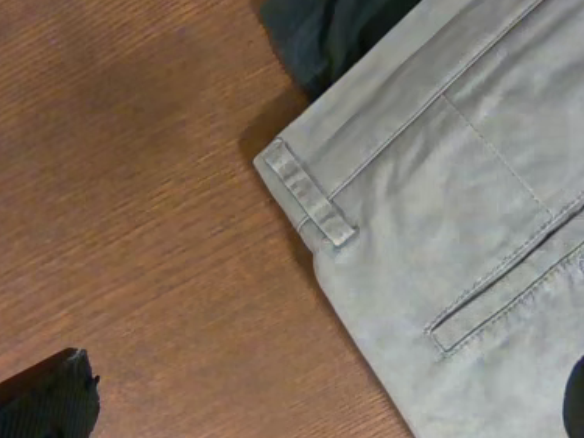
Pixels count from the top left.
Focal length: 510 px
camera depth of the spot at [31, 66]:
24 cm.
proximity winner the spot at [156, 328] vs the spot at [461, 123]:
The spot at [461, 123].
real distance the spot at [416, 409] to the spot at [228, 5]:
20 cm.
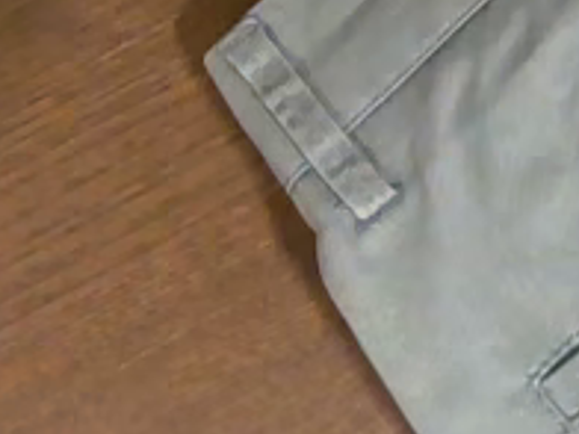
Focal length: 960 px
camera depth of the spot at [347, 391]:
24 cm.
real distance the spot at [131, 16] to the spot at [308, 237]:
7 cm.
